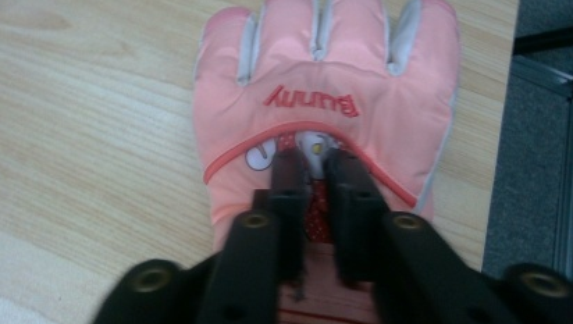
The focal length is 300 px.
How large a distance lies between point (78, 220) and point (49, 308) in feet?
0.105

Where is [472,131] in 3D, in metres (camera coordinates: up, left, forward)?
(0.016, -0.096, 0.156)

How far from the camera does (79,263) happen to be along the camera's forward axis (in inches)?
4.54

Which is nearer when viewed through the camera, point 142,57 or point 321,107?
point 321,107

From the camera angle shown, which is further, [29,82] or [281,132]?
[29,82]

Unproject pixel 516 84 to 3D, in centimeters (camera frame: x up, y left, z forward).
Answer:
(24.0, -70.9, 93.0)

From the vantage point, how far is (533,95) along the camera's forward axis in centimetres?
92.3

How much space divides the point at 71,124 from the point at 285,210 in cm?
11.6

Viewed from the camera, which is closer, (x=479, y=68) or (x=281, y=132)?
(x=281, y=132)

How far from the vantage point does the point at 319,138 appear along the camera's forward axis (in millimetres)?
101

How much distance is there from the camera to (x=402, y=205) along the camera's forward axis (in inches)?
3.92

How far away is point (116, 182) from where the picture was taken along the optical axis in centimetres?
12.7

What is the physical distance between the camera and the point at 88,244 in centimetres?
11.8

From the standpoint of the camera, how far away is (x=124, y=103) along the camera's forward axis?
0.139m

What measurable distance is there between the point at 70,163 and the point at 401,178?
13.3cm

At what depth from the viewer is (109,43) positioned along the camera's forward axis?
0.490 feet

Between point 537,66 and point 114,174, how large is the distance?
1.246 meters
